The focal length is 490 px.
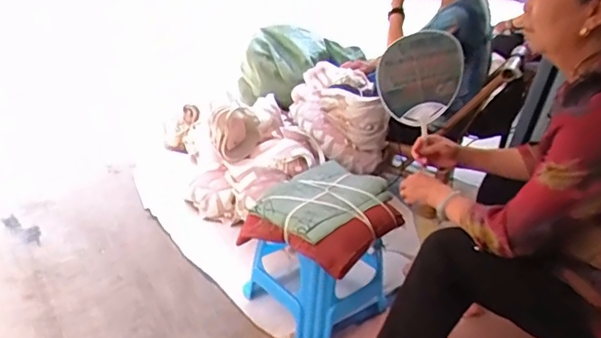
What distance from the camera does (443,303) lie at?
989 millimetres

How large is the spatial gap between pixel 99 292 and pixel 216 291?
1.031 ft

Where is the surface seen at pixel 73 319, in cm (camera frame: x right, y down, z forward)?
(-56.9, 37.6, 123.0)

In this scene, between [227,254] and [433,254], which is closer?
[433,254]

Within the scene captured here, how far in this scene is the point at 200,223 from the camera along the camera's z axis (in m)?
1.640

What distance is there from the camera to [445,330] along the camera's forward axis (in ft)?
3.359

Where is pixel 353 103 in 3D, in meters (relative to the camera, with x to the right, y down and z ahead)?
(0.174, -0.215, 1.612)

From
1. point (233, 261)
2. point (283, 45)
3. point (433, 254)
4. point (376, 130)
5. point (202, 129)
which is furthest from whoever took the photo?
point (283, 45)

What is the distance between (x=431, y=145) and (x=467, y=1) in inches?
23.60

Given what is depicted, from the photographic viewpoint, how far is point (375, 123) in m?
1.636

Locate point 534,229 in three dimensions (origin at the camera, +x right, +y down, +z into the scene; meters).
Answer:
(0.416, 0.108, 0.875)

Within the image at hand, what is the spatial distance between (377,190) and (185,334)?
61.6cm

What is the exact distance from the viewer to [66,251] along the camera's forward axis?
4.891ft

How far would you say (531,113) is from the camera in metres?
1.218

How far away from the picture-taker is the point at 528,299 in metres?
0.866

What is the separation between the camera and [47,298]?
132.0 cm

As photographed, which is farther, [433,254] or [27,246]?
[27,246]

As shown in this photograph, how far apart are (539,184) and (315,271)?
56.8cm

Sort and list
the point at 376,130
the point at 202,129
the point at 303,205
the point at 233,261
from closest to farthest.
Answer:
the point at 303,205, the point at 233,261, the point at 376,130, the point at 202,129

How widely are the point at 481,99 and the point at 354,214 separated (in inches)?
29.13

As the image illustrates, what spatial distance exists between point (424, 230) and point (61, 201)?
1.231 m

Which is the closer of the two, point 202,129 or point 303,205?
point 303,205

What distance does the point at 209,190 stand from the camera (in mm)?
1633
